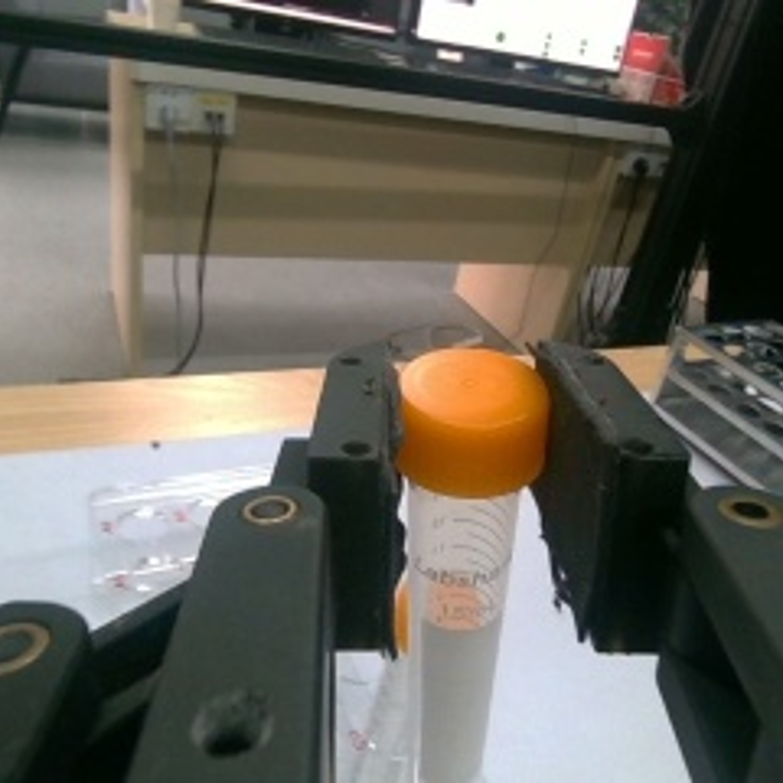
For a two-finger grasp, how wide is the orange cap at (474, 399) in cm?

2.0 centimetres

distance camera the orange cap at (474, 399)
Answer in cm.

10.1 centimetres

